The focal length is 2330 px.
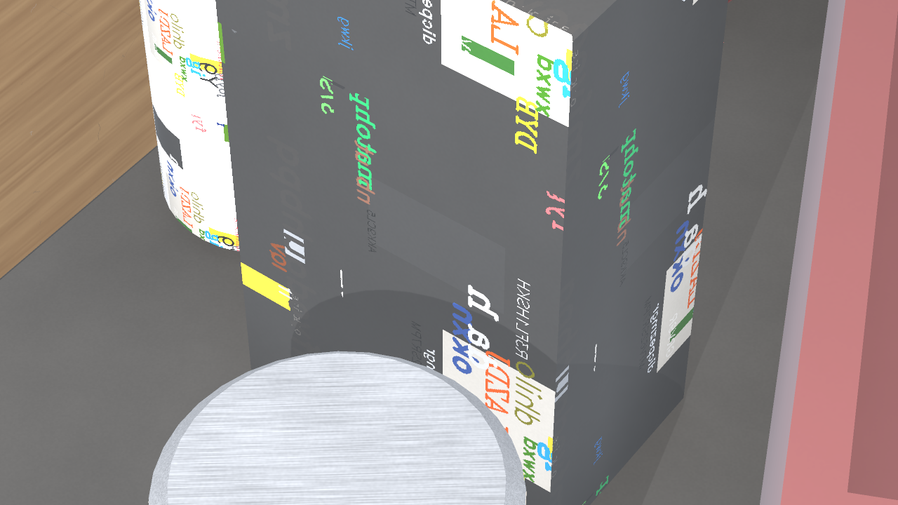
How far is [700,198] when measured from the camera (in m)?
0.554

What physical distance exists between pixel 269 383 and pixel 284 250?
0.098m

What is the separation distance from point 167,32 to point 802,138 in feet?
0.643

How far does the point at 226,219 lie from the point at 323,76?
128 mm

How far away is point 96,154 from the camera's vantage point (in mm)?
1281

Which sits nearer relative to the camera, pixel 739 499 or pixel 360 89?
pixel 360 89

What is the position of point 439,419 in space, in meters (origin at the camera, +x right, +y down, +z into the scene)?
(-0.002, 0.033, 0.466)

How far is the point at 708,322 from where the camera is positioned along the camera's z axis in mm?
630

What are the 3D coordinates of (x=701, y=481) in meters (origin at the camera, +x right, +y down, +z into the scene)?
(0.064, 0.058, 0.593)

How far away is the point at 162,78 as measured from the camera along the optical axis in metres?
0.609

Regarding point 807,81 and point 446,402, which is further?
point 807,81

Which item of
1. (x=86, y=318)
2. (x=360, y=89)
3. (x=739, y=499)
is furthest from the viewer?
(x=86, y=318)

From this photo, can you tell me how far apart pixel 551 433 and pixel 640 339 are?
37mm

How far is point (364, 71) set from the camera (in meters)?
0.502

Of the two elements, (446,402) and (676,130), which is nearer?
(446,402)

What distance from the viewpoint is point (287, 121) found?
53.2 centimetres

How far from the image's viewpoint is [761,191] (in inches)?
26.15

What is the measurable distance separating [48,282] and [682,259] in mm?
184

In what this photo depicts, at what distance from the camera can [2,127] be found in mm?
1199

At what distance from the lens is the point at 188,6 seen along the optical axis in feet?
1.902

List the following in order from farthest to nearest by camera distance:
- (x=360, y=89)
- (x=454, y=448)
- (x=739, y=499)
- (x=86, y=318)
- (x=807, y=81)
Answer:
(x=807, y=81) → (x=86, y=318) → (x=739, y=499) → (x=360, y=89) → (x=454, y=448)

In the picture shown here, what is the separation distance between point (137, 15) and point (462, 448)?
83.0cm

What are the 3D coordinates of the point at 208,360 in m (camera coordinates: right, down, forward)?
(-0.064, 0.029, 0.621)
